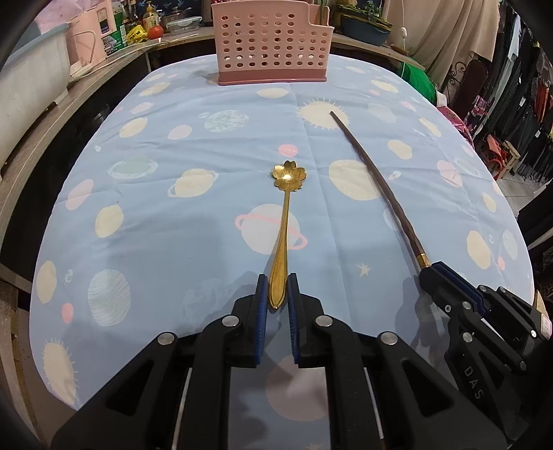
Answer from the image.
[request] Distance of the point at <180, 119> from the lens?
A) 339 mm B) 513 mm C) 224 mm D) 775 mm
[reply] C) 224 mm
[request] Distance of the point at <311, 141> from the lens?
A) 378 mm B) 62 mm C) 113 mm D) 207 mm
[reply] D) 207 mm
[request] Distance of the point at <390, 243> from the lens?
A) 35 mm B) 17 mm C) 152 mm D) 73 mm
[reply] C) 152 mm
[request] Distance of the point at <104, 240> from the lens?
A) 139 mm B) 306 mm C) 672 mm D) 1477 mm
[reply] A) 139 mm
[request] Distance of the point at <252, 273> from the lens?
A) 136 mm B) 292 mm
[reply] A) 136 mm
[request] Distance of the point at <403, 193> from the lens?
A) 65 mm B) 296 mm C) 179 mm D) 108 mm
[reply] C) 179 mm
